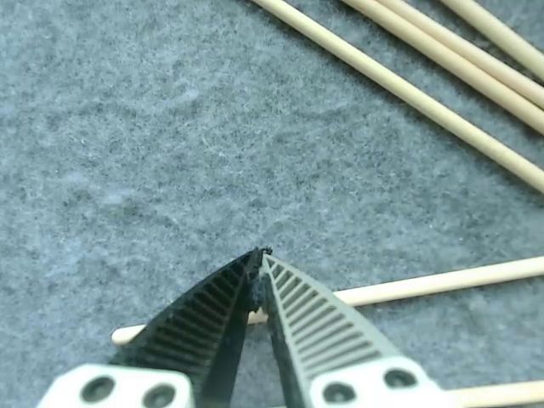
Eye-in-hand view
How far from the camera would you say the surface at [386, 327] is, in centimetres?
Approximately 12.7 cm.

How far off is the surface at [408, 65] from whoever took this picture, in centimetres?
13.4 cm.

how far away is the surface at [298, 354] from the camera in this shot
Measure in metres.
The camera is 0.080 m from the surface at [298, 354].

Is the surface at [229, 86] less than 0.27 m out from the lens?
yes

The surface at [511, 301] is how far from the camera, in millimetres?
I'd estimate 123 mm.

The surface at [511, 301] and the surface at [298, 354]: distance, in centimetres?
~8.3 cm

